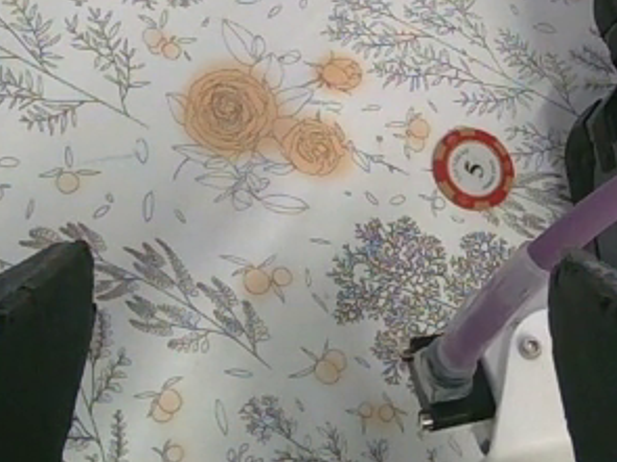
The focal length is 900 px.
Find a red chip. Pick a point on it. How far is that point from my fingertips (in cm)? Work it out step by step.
Where the fingertips would meet: pixel (315, 263), depth: about 14.9 cm
Red chip: pixel (475, 166), depth: about 42.4 cm
Forward = object depth - fingertip depth = 42.4 - 14.9 = 27.5 cm
Right of the fingertips: about 7.2 cm
Down from the fingertips: about -1.1 cm
Total distance = sqrt(forward^2 + right^2 + down^2) = sqrt(27.5^2 + 7.2^2 + (-1.1)^2) = 28.4 cm
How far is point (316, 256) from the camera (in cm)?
39.2
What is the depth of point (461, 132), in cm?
42.7
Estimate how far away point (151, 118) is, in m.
0.39
